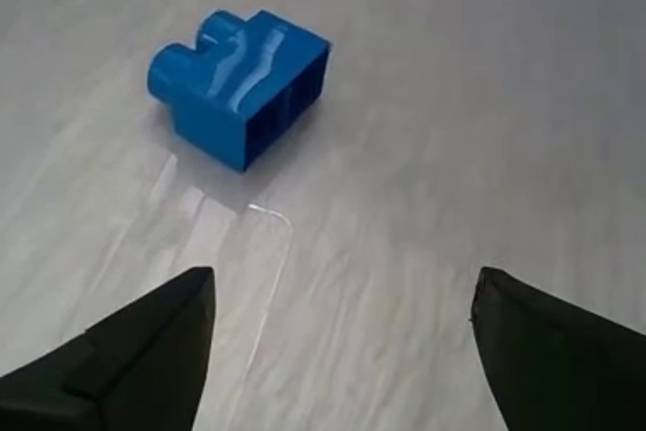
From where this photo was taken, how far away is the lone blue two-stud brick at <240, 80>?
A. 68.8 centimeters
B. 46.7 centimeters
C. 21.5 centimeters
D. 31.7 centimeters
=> C.
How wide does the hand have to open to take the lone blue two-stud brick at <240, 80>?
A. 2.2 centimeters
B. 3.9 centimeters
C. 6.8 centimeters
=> C.
